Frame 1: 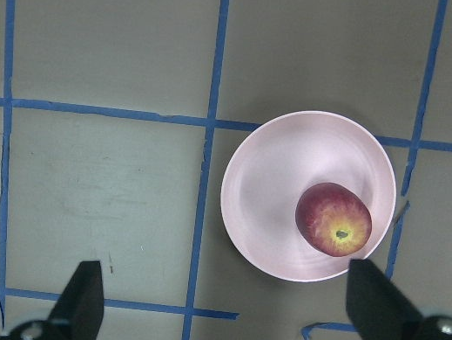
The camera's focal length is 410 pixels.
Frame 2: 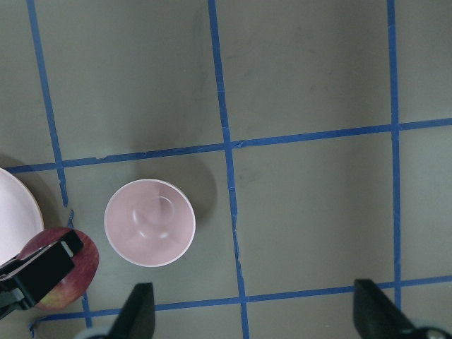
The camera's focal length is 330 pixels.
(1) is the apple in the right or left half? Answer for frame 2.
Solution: left
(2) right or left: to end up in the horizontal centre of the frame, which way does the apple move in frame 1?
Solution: left
